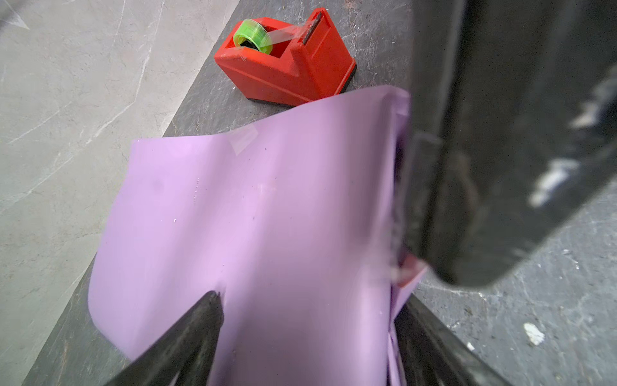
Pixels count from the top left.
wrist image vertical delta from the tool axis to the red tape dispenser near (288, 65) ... up 9.0 cm
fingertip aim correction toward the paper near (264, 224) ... left 1.9 cm, up 2.9 cm
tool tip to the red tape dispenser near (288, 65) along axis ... 17.1 cm
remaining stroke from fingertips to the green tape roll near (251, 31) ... 20.3 cm
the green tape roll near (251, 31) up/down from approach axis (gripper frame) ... up 11.9 cm
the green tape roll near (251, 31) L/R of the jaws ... left
